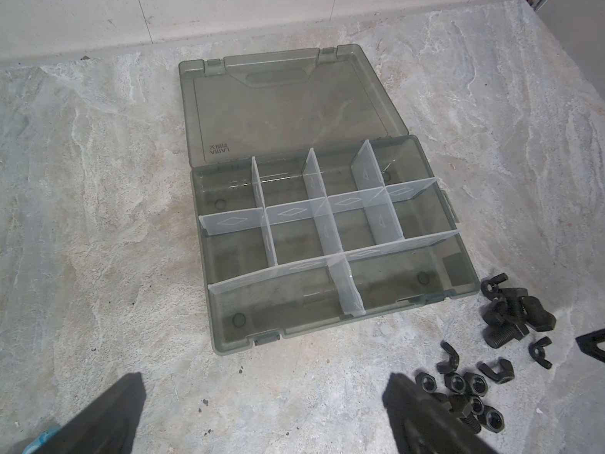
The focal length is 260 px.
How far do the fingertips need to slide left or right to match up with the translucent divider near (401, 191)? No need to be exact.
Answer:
17cm right
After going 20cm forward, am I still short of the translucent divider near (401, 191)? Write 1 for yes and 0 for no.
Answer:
1
